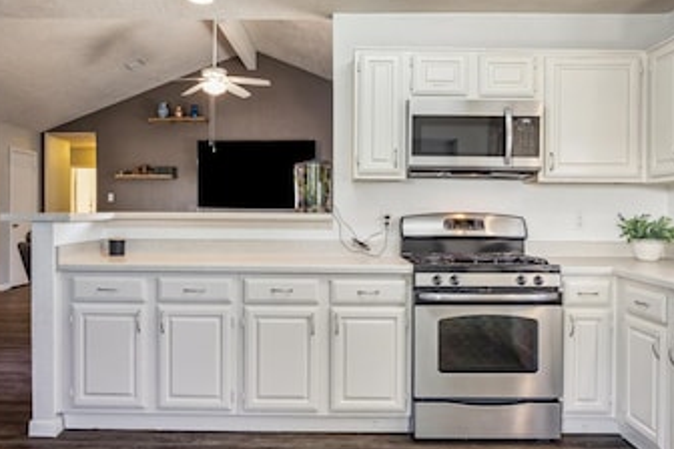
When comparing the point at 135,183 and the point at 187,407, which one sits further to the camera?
the point at 135,183

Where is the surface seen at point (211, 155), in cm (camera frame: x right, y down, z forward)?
(-178, -98, 875)

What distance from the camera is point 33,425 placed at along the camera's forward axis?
3.11 metres

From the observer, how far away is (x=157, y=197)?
29.7 feet

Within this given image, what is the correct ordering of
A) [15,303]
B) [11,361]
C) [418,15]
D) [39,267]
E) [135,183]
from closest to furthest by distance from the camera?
[39,267] → [418,15] → [11,361] → [15,303] → [135,183]

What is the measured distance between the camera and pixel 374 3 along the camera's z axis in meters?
3.48

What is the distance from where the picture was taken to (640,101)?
3444 mm

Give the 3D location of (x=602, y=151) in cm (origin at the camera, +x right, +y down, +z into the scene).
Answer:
(147, -41, 348)

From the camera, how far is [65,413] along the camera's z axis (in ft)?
10.4

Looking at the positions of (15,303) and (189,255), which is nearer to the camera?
(189,255)

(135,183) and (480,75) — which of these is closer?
(480,75)

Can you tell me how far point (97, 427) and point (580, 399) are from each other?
247cm

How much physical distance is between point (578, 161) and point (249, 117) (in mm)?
6090

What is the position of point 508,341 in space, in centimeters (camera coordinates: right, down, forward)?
(85, 58, 311)

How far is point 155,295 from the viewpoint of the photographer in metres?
3.11

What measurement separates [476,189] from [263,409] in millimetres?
1754

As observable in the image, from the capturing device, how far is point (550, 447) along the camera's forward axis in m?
3.06

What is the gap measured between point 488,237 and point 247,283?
1450 millimetres

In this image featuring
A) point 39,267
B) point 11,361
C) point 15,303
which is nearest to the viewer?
point 39,267

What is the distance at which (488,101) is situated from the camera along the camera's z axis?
3410mm

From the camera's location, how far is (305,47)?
770cm

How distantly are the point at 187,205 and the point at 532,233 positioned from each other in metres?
6.36

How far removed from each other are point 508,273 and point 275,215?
137cm
